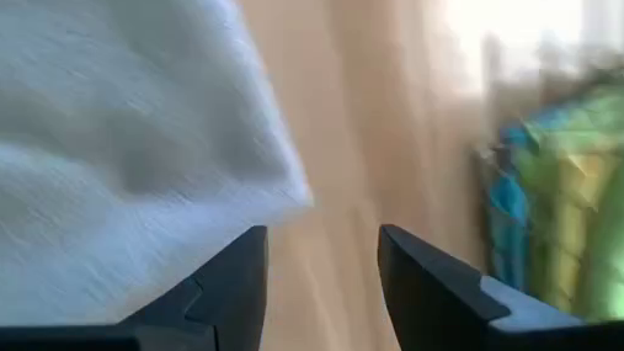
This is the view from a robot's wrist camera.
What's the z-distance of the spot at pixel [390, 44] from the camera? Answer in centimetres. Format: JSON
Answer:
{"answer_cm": 18}
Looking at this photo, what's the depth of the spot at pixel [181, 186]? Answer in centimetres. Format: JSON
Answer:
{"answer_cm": 15}
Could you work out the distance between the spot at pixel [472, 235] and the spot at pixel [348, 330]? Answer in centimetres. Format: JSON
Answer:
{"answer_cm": 9}
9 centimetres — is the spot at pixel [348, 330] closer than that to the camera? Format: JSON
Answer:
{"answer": false}
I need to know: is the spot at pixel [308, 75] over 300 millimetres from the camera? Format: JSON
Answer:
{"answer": false}
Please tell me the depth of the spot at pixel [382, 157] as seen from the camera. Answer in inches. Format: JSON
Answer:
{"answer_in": 8}
